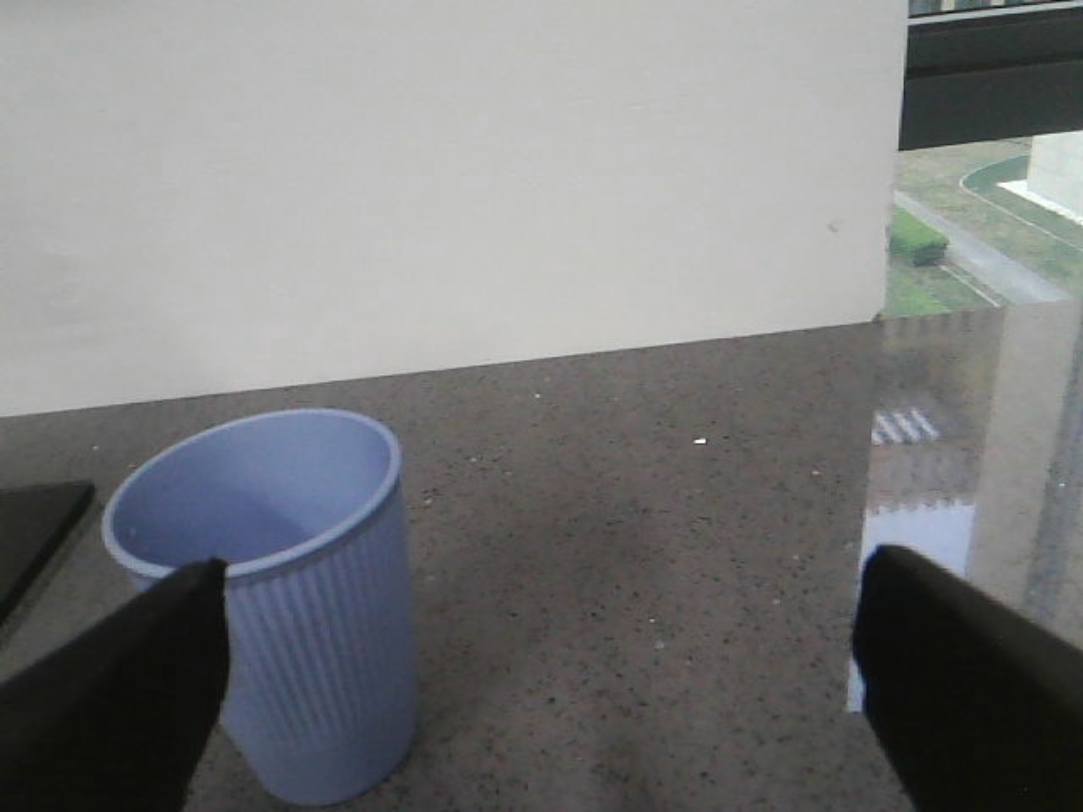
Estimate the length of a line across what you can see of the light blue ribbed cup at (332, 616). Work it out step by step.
True span ≈ 12.0 cm
Edge pixels: (209, 429), (411, 736)
Span in pixels = √((411 − 209)² + (736 − 429)²) = 367 px
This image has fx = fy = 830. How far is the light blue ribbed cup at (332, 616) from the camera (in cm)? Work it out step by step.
Distance from the camera = focal length × true span / span in pixels = 830 × 12.0 / 367 = 27.1 cm
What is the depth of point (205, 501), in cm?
27.6
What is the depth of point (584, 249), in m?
0.51
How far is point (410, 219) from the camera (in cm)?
49.6
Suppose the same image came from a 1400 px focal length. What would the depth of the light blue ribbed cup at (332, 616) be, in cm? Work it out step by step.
Distance from the camera = focal length × true span / span in pixels = 1400 × 12.0 / 367 = 45.8 cm
